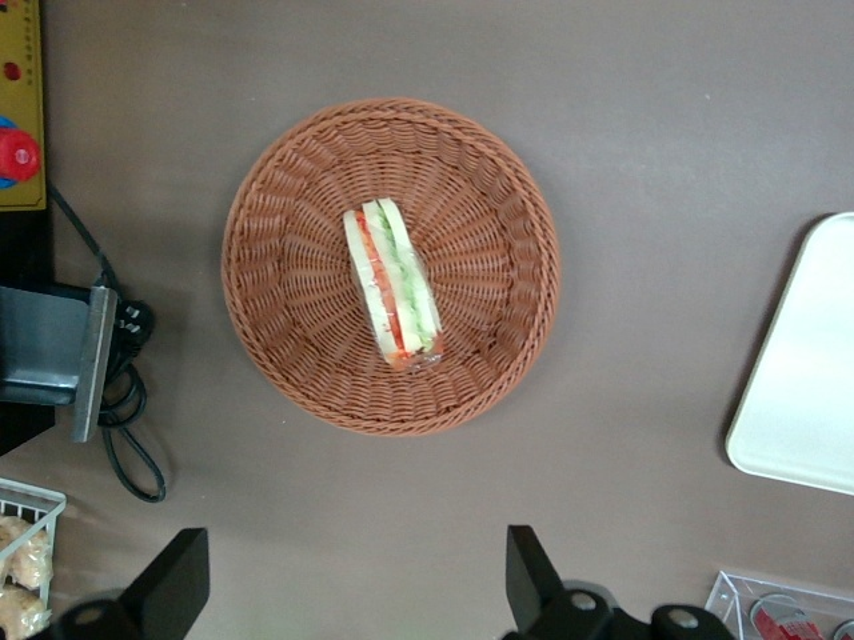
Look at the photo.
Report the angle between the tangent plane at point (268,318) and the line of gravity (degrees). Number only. 30
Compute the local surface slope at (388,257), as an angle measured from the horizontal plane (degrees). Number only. 45
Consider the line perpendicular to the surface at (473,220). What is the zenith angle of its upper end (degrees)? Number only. 10
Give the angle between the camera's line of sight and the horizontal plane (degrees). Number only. 76
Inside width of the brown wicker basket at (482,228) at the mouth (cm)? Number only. 27
